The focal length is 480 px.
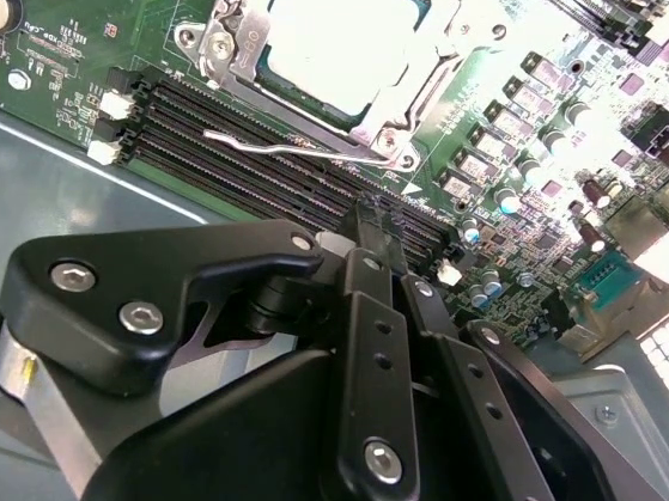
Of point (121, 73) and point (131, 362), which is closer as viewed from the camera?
point (131, 362)

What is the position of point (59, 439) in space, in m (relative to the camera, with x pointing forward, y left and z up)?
(0.066, 0.039, -0.027)

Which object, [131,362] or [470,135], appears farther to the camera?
[470,135]

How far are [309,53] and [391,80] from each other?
0.030 meters

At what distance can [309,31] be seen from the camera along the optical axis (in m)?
0.160

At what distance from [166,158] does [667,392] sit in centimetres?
21.4

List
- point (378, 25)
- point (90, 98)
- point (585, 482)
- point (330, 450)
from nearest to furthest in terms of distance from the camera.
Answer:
1. point (330, 450)
2. point (585, 482)
3. point (378, 25)
4. point (90, 98)

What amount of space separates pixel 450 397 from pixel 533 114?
0.132 metres

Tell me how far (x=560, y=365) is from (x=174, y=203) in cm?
19.3

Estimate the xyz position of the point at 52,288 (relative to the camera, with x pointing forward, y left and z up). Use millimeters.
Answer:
(68, 41, -6)

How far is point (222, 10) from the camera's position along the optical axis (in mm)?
159

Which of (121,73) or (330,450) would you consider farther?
(121,73)

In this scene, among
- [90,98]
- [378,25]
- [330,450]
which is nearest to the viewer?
[330,450]

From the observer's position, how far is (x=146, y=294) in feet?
0.249

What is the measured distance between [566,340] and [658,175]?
7.8cm

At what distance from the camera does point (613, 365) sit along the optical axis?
200 millimetres

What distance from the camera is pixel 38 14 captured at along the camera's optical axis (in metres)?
0.168

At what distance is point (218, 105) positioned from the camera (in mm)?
182

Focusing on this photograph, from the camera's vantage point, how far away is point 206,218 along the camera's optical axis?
207 millimetres

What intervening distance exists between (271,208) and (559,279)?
0.454ft

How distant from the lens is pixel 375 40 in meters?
0.161

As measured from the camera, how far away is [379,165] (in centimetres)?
19.2

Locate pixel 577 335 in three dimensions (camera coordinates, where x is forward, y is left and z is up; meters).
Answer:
(0.210, -0.108, -0.038)
